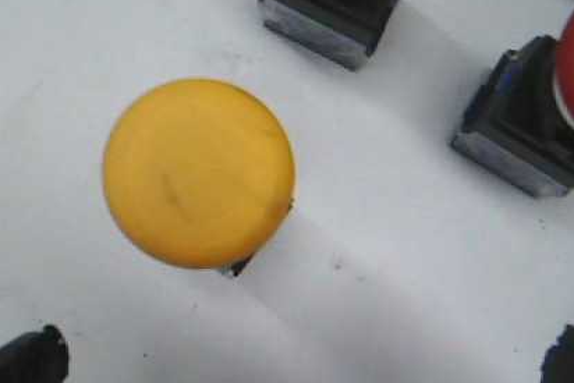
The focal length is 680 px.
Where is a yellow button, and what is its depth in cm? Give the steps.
Pixel: (197, 162)
Endpoints: (103, 174), (294, 174)
Apparent span = 294 - 103 = 191 px
True span ≈ 3.8 cm
Distance = focal length * true span / apparent span = 680 * 3.8 / 191 = 13.5 cm
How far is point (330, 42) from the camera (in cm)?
19.9
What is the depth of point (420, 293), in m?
0.210
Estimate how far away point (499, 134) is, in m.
0.186
